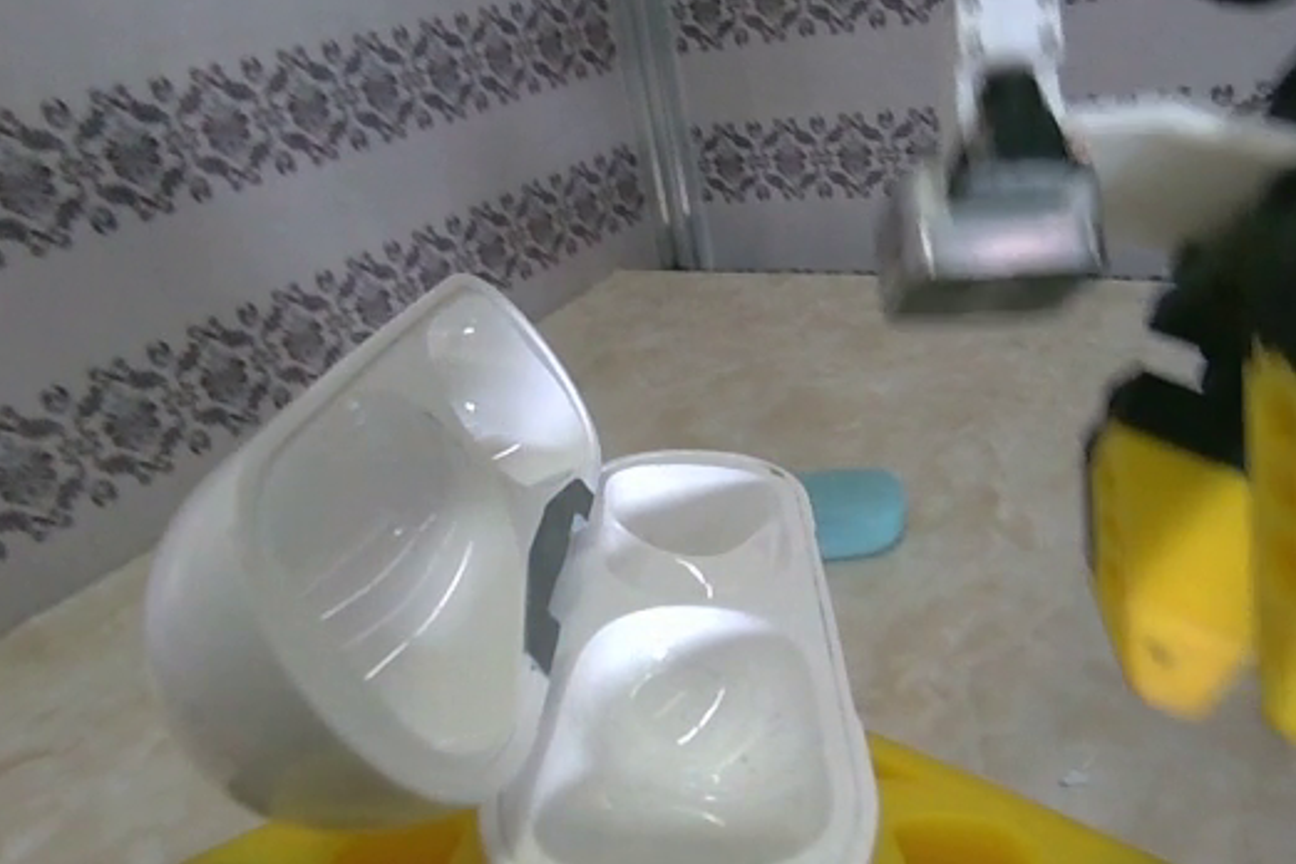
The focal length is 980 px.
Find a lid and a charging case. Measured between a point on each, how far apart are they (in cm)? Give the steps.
Lid: at (351, 634), depth ≈ 5.6 cm
Charging case: at (423, 612), depth ≈ 6.2 cm
Difference across the image ≈ 0.3 cm
Depth difference = 6.2 - 5.6 = 0.6 cm
Distance = √(difference across the image² + depth difference²) = √(0.3² + 0.6²) = 0.7 cm
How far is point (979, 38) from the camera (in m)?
0.186
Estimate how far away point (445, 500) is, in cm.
7.1
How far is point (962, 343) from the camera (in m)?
0.604
